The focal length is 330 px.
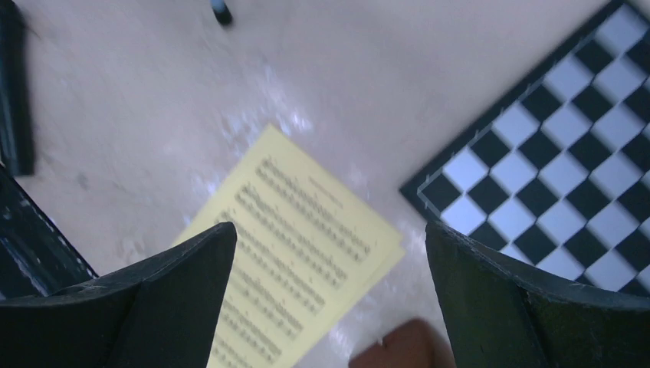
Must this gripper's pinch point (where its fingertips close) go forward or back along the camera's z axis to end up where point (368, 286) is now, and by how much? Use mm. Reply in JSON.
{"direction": "forward", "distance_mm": 244}

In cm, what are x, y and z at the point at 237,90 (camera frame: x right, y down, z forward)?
(-11.7, -12.2, 41.3)

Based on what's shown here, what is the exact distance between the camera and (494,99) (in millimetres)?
378

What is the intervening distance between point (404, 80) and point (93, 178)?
16.43 inches

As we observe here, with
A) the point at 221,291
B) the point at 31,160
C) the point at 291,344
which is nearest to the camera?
the point at 221,291

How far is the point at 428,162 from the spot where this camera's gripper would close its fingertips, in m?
0.251

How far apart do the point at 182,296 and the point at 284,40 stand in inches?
14.85

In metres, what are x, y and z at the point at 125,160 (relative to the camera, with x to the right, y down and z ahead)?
(-0.268, -0.036, 0.430)

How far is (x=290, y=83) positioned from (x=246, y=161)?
0.359 feet

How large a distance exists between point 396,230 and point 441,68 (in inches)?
7.70

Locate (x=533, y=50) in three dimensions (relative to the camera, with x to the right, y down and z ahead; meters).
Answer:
(0.230, -0.157, 0.374)

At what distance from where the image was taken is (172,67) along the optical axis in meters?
0.424

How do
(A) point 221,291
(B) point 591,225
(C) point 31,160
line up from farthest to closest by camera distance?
(C) point 31,160
(B) point 591,225
(A) point 221,291

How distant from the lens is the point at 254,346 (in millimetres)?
407

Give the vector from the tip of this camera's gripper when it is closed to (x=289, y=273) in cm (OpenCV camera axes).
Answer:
(-4.9, 7.7, 25.5)

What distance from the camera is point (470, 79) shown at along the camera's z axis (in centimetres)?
38.2

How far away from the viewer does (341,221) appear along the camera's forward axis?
397 mm

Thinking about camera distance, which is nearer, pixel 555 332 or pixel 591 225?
pixel 555 332

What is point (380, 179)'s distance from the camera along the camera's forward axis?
1.287 feet

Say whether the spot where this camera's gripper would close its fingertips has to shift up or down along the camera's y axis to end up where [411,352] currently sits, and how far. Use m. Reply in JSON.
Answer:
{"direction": "down", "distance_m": 0.136}

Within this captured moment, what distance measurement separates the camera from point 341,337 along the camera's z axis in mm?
395

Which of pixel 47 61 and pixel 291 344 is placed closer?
pixel 291 344

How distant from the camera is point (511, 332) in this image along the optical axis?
0.255 feet

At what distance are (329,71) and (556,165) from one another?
10.74 inches

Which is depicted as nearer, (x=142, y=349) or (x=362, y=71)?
(x=142, y=349)

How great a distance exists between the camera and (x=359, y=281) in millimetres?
394

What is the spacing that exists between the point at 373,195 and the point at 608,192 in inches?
9.65
